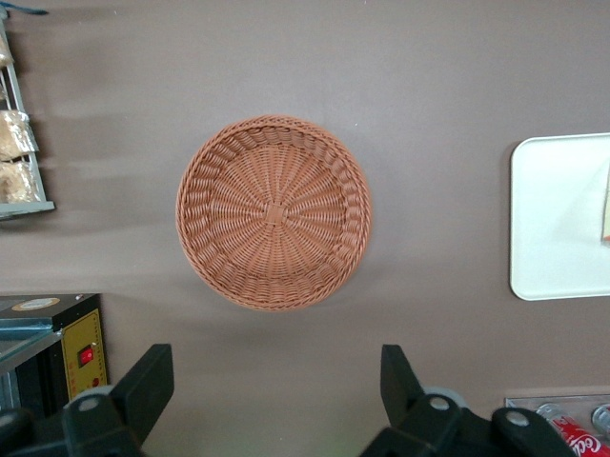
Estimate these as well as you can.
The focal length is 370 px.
Need the left-right offset of the round reddish-brown woven wicker basket seen at x=274, y=212 wrt the fingertips.
Options: left: 0.039 m | right: 0.039 m
left: 0.039 m
Ignoring left-right and up-down, how far ahead of the fingers along the tool axis is the round reddish-brown woven wicker basket seen at x=274, y=212?
Options: 0.930 m | 0.438 m
0.438 m
In its own camera frame, must the tool tip rise or drop to point straight at the round reddish-brown woven wicker basket seen at x=274, y=212?
Options: down | up
up
